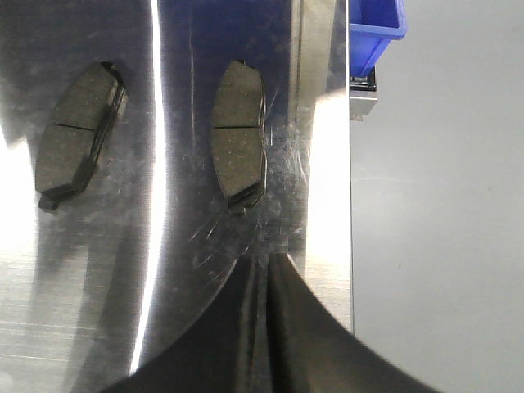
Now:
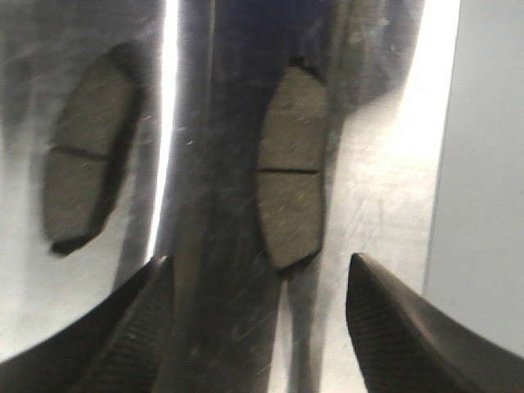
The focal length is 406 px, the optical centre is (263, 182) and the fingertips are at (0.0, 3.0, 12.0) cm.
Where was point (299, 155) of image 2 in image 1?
[241, 116]
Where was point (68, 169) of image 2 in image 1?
[60, 137]
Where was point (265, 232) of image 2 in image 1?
[218, 171]
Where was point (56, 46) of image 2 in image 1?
[58, 65]
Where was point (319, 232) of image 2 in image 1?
[259, 168]
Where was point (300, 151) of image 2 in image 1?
[242, 112]
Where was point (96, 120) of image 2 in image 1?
[86, 103]
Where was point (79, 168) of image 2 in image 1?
[70, 135]
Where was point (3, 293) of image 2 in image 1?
out of view
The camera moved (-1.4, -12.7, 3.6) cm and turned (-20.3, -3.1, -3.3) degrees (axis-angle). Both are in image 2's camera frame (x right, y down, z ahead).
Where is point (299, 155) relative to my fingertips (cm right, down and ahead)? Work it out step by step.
Match in image 1: (241, 116)
Lens distortion: small
Without the rotation = (241, 116) rotated by (20.3, 3.1, 3.3) degrees = (271, -48)
Parallax in y = -48 - 155 = -203 px
Pixels from centre = -48 - 182 = -230 px
Depth = (focal length * move down - pixels from centre * move ahead) / parallax = (406 * (-12.7) - (-230) * 3.6) / (-203) = (-5156.2 - (-828)) / (-203) = -4328.2 / (-203) = 21.3 cm
Right of the camera = (x - centre x) * depth / focal length = (299 - 263) * 21.3 / 406 = 1.9 cm
Down from the camera = (y - centre y) * depth / focal length = (155 - 182) * 21.3 / 406 = -1.4 cm
Offset = (right, down, depth) - fingertips = (1.9, -1.4, 21.3) - (0.0, 3.0, 12.0) = (1.9, -4.4, 9.3) cm
Is that point where the fingertips would close? no
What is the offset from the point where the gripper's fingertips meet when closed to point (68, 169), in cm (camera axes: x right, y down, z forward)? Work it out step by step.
Match in image 1: (60, 137)
Lens distortion: small
Without the rotation = (60, 137) rotated by (20.3, 3.1, 3.3) degrees = (73, -31)
Parallax in y = -31 - 169 = -200 px
Pixels from centre = -31 - 182 = -213 px
Depth = (focal length * move down - pixels from centre * move ahead) / parallax = (406 * (-12.7) - (-213) * 3.6) / (-200) = (-5156.2 - (-766.8)) / (-200) = -4389.4 / (-200) = 21.9 cm
Right of the camera = (x - centre x) * depth / focal length = (68 - 263) * 21.9 / 406 = -10.5 cm
Down from the camera = (y - centre y) * depth / focal length = (169 - 182) * 21.9 / 406 = -0.7 cm
Offset = (right, down, depth) - fingertips = (-10.5, -0.7, 21.9) - (0.0, 3.0, 12.0) = (-10.5, -3.7, 9.9) cm
Is that point where the fingertips would close? no
